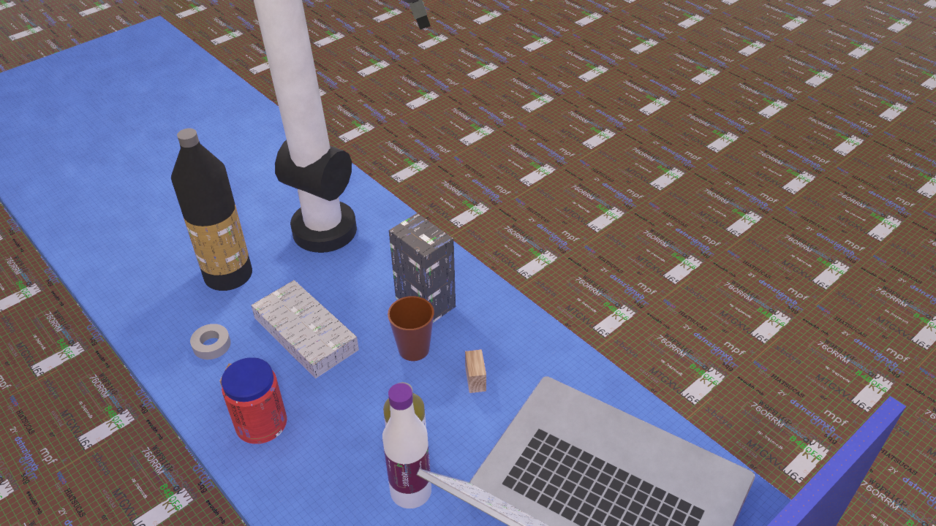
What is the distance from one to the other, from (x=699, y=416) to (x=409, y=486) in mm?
1263

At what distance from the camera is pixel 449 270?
140.5 centimetres

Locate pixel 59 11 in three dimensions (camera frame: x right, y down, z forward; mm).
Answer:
(-1863, -1149, 3850)

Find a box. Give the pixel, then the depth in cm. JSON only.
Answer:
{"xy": [423, 263], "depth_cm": 134.9}

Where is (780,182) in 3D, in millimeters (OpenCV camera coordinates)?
(1077, -278, 2908)

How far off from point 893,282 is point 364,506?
6.549 ft

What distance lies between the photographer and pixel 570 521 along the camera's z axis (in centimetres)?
117.1

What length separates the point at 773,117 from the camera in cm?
318.4

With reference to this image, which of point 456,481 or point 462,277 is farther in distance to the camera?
point 462,277

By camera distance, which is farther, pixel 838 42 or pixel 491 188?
pixel 838 42

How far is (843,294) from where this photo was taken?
99.32 inches

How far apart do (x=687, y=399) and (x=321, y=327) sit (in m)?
1.216

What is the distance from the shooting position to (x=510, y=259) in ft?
8.683

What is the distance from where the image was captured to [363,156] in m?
3.038

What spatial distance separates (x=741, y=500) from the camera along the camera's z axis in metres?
1.191

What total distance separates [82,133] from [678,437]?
142.5cm

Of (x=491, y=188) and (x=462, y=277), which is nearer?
(x=462, y=277)

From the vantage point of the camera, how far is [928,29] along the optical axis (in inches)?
143.55
